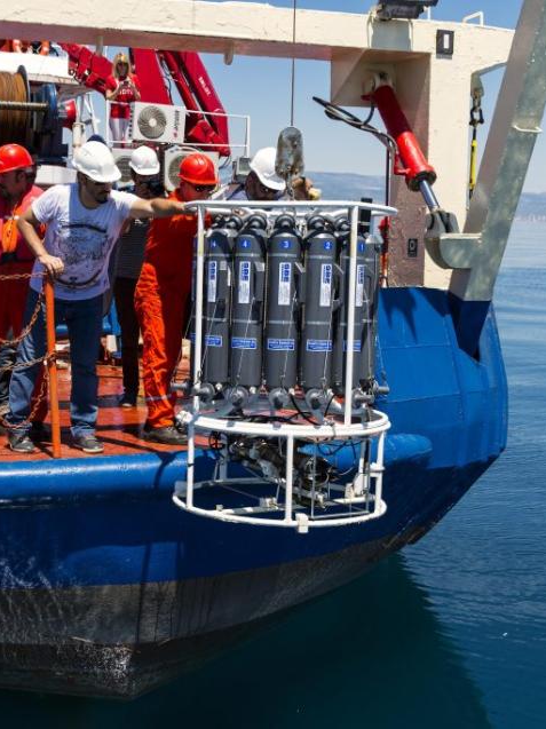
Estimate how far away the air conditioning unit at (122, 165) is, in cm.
1191.0
